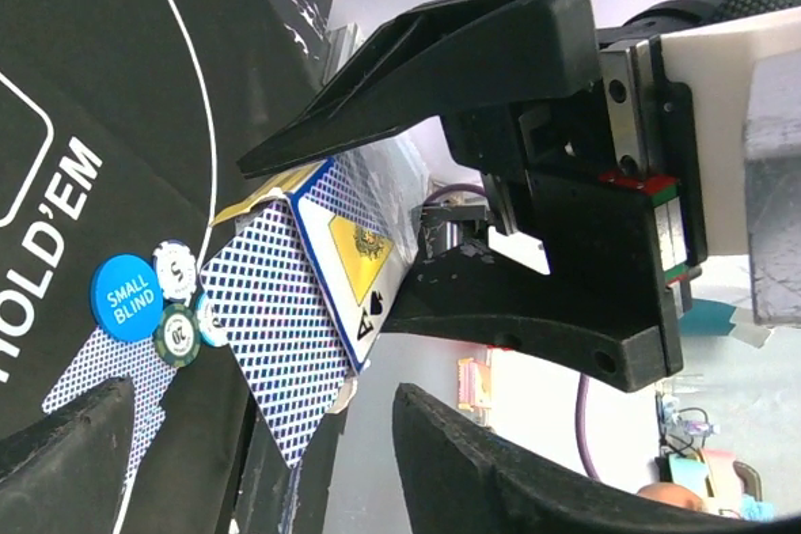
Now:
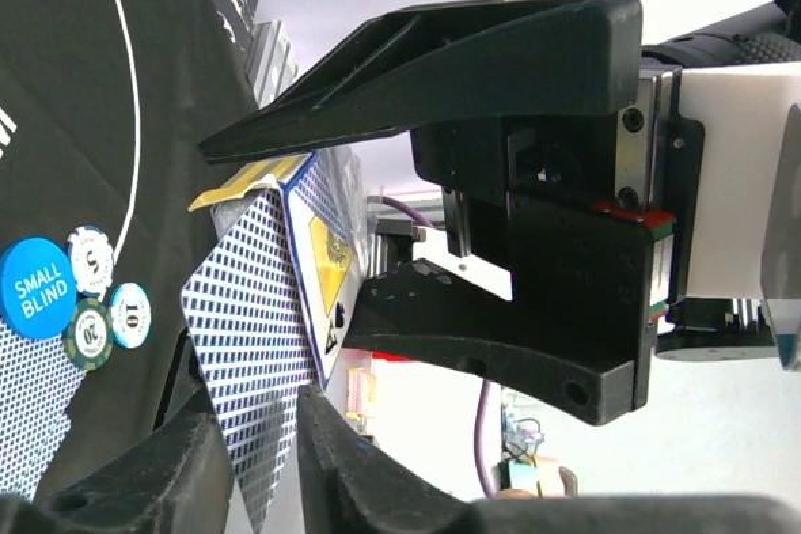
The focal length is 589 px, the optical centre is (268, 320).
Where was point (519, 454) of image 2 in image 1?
[682, 448]
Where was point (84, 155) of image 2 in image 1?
[164, 178]
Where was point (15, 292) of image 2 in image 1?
[108, 302]
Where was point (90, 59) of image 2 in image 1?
[164, 93]
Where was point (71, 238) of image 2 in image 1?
[155, 252]
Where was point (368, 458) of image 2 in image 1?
on the gripper
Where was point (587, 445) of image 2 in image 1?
[769, 436]
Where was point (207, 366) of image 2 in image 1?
moved
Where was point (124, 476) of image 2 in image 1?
on the gripper
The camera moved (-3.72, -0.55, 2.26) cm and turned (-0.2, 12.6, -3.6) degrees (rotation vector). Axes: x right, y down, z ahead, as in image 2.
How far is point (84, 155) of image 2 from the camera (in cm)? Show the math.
Same point in image 1: (164, 178)
Lens distortion: small
Corrected for the turn = (164, 178) rotated by (0.2, -12.6, 3.6) degrees = (33, 156)
Parallax in x = 33 - 84 = -51 px
Pixels from centre = 33 - 268 = -235 px
Depth = (focal length * move right - pixels from centre * move ahead) / parallax = (589 * (-3.72) - (-235) * 2.26) / (-51) = (-2191.08 - (-531.1)) / (-51) = -1659.98 / (-51) = 32.5 cm
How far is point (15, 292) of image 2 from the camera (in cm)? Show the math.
Same point in image 1: (108, 302)
Lens distortion: small
Corrected for the turn = (108, 302) rotated by (0.2, -12.6, 3.6) degrees = (-41, 283)
Parallax in x = -41 - 15 = -56 px
Pixels from centre = -41 - 268 = -309 px
Depth = (focal length * move right - pixels from centre * move ahead) / parallax = (589 * (-3.72) - (-309) * 2.26) / (-56) = (-2191.08 - (-698.34)) / (-56) = -1492.74 / (-56) = 26.7 cm
